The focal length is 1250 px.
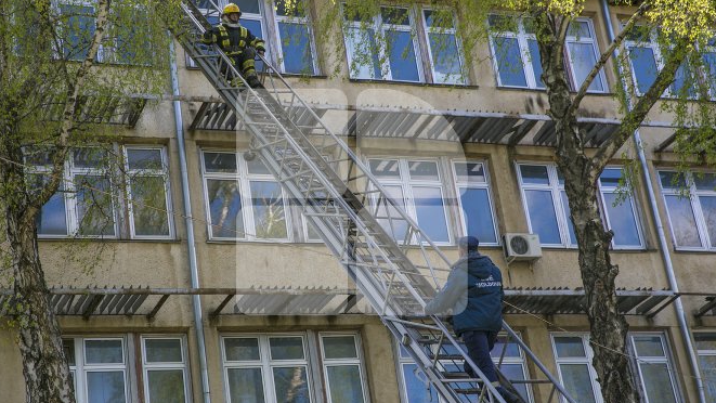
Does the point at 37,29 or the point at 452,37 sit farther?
the point at 452,37

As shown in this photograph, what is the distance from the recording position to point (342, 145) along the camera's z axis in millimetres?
16375

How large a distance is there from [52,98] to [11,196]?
182cm

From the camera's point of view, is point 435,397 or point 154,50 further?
point 435,397

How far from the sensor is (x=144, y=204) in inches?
703

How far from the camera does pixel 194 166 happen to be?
19.1 m

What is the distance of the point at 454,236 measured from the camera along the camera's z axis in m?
20.4

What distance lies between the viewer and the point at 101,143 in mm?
16032

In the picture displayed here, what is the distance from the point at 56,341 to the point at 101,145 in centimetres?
348

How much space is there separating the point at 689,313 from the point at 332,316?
6509 millimetres

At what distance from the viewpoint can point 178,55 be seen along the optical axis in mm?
19691

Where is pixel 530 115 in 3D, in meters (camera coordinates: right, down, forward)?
(2.85, -1.42, 20.73)

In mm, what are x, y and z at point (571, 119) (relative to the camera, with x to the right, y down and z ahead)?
(2840, -1088, 16686)

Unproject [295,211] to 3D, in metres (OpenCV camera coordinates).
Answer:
(-0.98, 0.16, 19.46)

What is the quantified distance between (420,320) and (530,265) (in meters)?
6.18

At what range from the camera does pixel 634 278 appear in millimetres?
21069

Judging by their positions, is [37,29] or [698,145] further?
[698,145]

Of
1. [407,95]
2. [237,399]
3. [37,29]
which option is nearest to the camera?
[37,29]

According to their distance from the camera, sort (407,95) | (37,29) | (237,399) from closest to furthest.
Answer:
(37,29), (237,399), (407,95)

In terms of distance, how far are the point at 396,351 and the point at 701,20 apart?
6.57 m

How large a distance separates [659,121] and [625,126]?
686cm

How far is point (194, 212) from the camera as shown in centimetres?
1864

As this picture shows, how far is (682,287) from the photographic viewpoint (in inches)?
843
